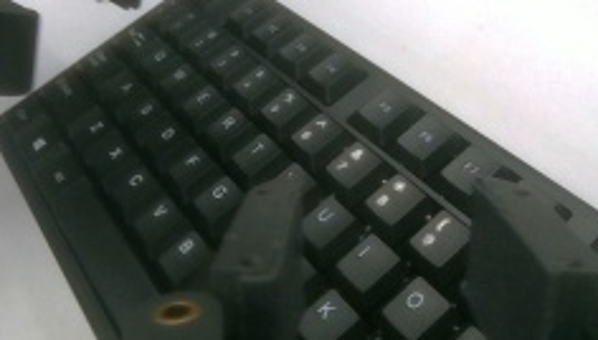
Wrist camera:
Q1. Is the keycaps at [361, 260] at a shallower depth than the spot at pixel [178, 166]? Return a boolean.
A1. True

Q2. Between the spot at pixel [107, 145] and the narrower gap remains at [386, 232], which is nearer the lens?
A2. Should be the narrower gap remains at [386, 232].

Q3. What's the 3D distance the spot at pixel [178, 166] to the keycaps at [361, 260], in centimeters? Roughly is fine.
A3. approx 8 centimeters

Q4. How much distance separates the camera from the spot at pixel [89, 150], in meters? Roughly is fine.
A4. About 0.21 meters from the camera.

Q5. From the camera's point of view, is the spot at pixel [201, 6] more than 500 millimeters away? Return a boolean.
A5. False

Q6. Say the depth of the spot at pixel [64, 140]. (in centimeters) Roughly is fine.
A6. Roughly 22 centimeters.

